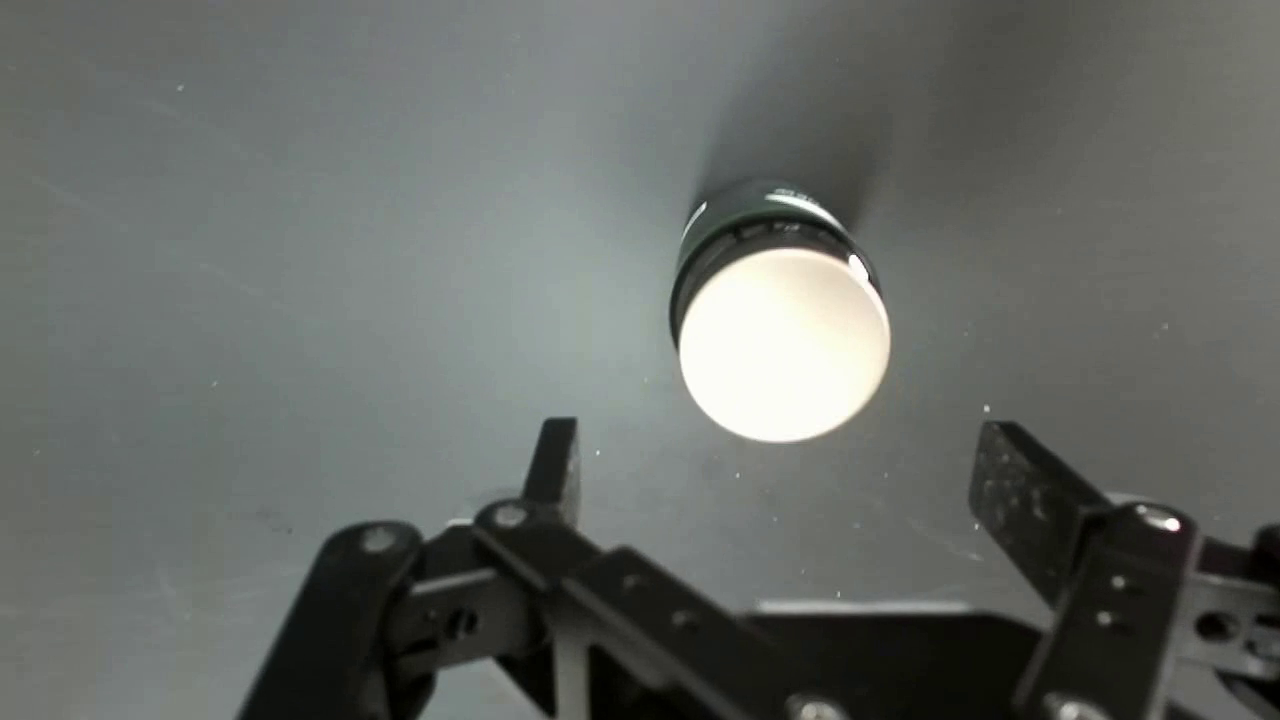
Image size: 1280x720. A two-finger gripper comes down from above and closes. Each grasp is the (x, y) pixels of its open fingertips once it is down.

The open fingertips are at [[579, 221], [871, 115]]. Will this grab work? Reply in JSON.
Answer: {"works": false, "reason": "misses"}

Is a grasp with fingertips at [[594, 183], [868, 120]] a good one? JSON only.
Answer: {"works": false, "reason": "misses"}

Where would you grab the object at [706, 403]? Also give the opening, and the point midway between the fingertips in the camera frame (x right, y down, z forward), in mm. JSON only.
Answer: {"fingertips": [[650, 345], [902, 272]], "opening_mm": 77, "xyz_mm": [38, -16, 219]}

